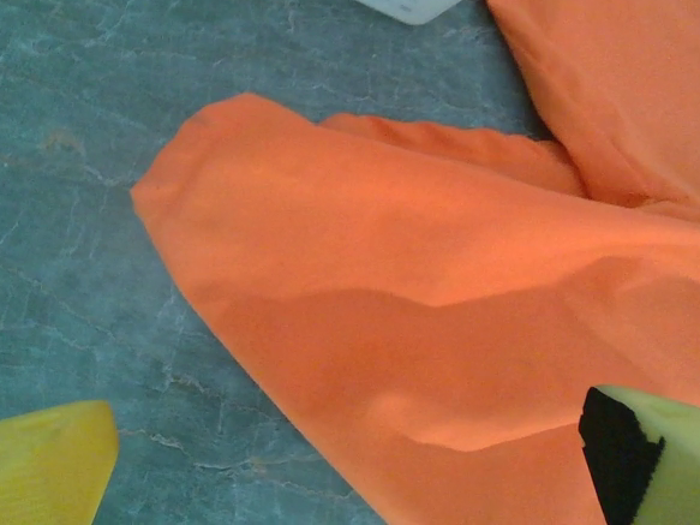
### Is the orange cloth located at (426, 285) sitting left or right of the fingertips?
Right, that's it.

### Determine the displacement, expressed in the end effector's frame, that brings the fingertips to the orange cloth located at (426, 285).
Go 3.9 centimeters right, 4.9 centimeters down and 12.8 centimeters forward.

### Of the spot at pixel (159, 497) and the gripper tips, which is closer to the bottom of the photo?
The spot at pixel (159, 497) is closer to the bottom edge than the gripper tips.

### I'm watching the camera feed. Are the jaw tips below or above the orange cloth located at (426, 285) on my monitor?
The jaw tips appear below the orange cloth located at (426, 285) in the picture.

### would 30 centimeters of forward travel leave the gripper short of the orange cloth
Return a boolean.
false

